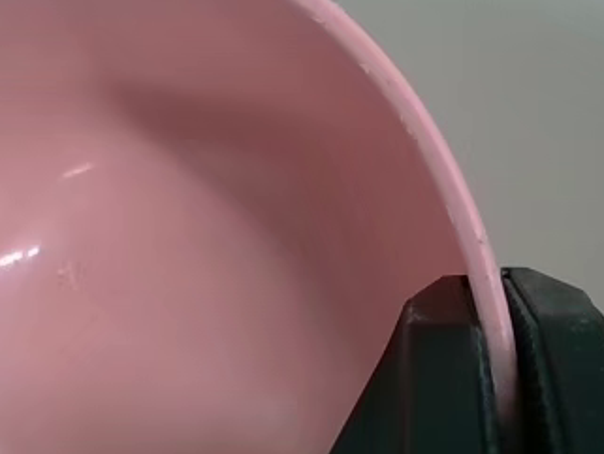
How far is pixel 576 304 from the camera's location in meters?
0.074

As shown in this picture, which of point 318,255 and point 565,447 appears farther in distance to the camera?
point 318,255

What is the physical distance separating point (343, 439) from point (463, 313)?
0.71 inches

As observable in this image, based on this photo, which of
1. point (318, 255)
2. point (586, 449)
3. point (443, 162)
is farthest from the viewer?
point (318, 255)

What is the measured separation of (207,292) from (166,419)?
2.4 centimetres

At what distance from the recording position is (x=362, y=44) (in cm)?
9.0

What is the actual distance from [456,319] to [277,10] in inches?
1.75

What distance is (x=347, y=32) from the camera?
90mm

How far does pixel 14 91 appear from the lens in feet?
0.433

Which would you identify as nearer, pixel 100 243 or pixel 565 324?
pixel 565 324

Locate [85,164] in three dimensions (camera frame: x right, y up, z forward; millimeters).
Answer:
(-39, 11, 142)

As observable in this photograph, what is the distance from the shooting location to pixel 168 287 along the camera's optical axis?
0.455ft

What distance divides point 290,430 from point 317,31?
0.226 feet

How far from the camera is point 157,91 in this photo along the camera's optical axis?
127 millimetres

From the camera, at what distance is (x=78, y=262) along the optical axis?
0.145 m

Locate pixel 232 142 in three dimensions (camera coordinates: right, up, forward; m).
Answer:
(-0.011, 0.014, 0.128)

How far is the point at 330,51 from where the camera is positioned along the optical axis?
9.3 cm

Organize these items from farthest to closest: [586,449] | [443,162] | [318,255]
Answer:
[318,255]
[443,162]
[586,449]

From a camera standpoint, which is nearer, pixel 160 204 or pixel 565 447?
pixel 565 447

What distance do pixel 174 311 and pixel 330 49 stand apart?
6.4 cm

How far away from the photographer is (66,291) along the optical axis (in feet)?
0.479

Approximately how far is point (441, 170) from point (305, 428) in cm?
6.0

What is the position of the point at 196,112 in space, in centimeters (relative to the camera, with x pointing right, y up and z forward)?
(-1.7, 1.9, 12.7)
